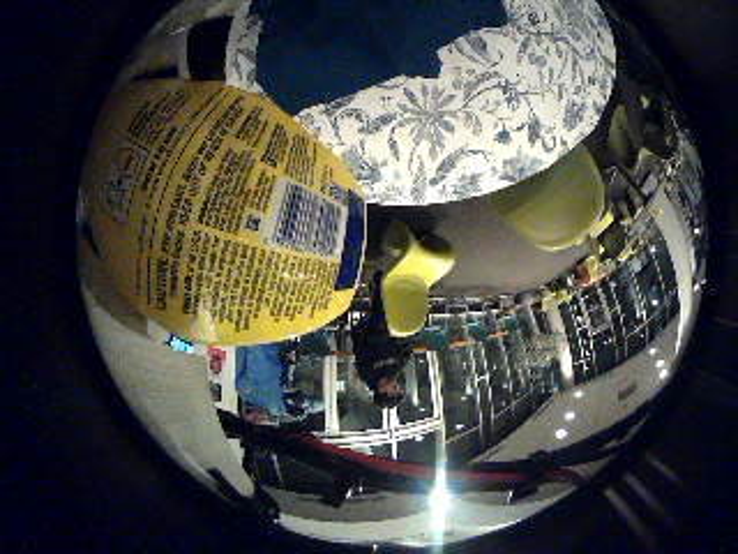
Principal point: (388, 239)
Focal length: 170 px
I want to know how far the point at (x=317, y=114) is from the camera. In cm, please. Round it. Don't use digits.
Twenty-two centimetres

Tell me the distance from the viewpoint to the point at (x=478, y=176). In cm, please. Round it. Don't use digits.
Thirty-three centimetres

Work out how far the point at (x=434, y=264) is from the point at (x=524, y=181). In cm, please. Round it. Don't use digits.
Ninety-one centimetres

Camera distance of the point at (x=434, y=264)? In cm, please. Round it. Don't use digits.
One hundred thirty-three centimetres

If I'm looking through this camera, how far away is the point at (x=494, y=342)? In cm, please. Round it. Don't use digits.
Three hundred forty-five centimetres

